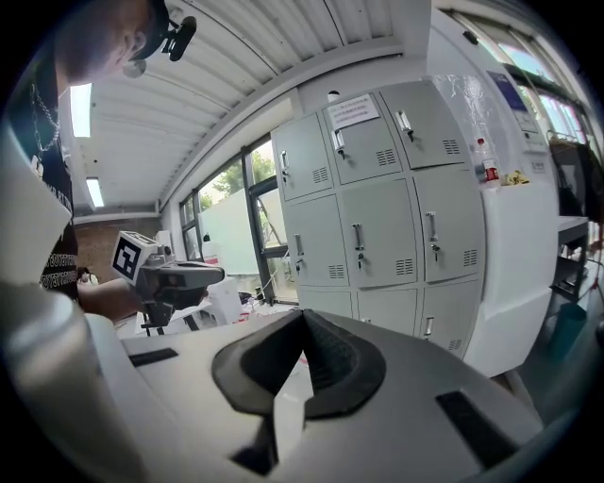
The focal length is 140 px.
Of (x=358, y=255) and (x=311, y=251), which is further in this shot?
(x=311, y=251)

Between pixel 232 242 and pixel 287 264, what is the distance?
1.106 metres

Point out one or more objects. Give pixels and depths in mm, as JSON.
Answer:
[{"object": "lockers", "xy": [377, 218], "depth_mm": 528}]

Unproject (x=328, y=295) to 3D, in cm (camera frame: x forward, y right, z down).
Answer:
(67.3, 12.7, 27.4)

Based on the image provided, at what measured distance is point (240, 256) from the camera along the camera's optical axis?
2177mm

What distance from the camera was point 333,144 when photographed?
57.6 cm

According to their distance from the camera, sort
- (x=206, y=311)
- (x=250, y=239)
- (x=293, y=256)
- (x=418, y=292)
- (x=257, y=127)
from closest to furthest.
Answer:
(x=418, y=292) < (x=293, y=256) < (x=257, y=127) < (x=250, y=239) < (x=206, y=311)

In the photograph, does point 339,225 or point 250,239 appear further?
point 250,239

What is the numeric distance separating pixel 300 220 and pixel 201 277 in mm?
540

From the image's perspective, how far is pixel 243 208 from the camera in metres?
2.013

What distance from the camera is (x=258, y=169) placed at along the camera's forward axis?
5.980 feet

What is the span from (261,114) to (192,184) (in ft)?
7.366

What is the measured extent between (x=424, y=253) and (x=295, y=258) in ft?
1.917

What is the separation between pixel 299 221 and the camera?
0.701 metres

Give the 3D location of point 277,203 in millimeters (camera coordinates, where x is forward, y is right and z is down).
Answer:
(1724, -315, -462)

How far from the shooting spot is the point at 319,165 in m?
0.621

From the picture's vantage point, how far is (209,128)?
1.576 meters

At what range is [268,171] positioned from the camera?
1.743 m
